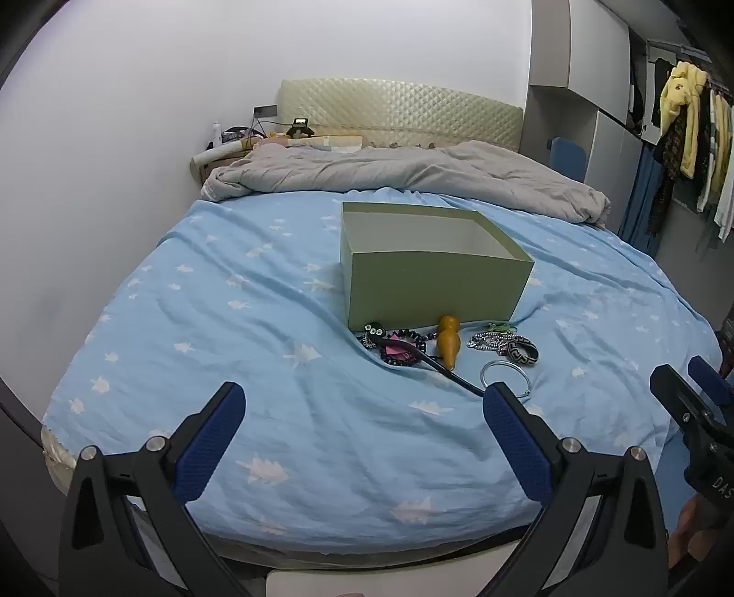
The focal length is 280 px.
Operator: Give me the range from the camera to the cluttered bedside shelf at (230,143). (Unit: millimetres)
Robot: ~1335 mm.
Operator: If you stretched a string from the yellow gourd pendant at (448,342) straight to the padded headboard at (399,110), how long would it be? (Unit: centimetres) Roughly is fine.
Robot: ~180 cm.
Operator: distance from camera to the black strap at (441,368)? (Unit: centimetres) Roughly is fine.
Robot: ~29 cm.
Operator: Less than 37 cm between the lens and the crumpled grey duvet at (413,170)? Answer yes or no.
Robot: No.
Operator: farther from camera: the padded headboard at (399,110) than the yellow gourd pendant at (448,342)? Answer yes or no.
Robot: Yes.
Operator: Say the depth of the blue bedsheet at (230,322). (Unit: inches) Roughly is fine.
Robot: ~13 in.
